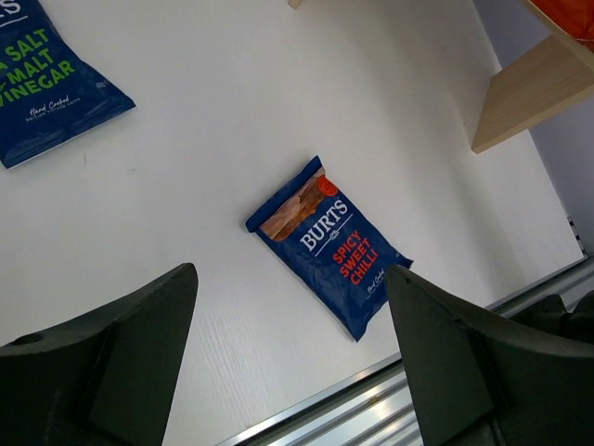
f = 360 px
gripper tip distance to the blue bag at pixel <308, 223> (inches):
11.1
